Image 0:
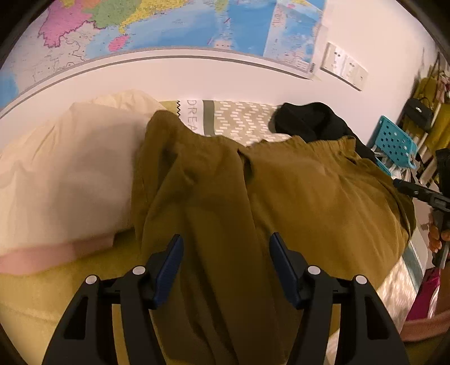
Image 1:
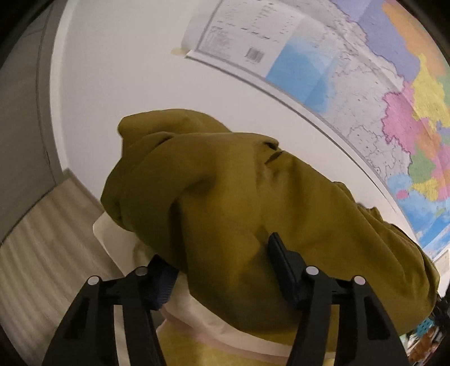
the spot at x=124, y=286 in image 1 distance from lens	6 centimetres
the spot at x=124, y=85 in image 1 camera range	33 centimetres
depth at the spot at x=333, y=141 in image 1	24 centimetres
